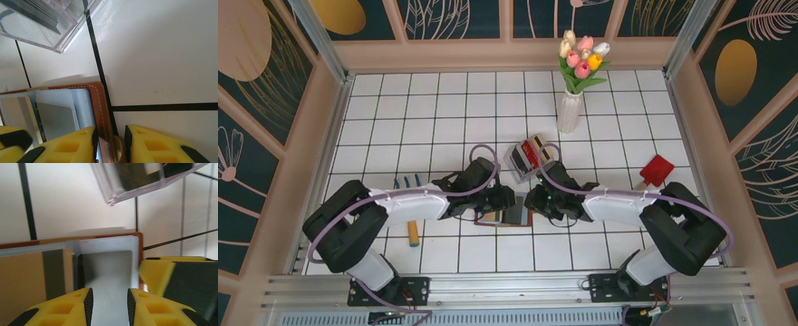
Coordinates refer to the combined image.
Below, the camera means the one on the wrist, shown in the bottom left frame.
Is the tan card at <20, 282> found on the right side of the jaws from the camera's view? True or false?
false

